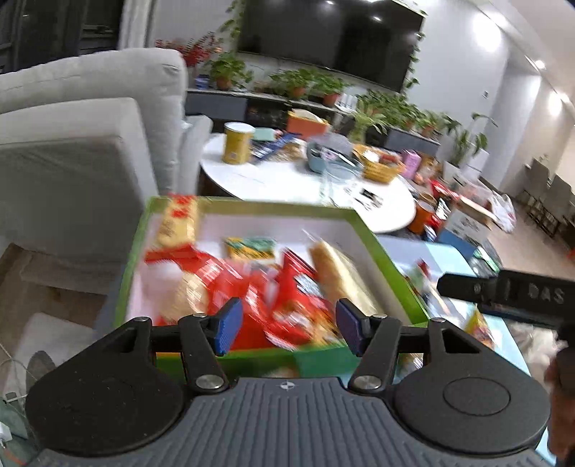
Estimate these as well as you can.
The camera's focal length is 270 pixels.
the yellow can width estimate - 3.0 inches
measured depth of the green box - 11.8 inches
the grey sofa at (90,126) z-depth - 9.1 inches
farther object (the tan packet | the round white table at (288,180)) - the round white table
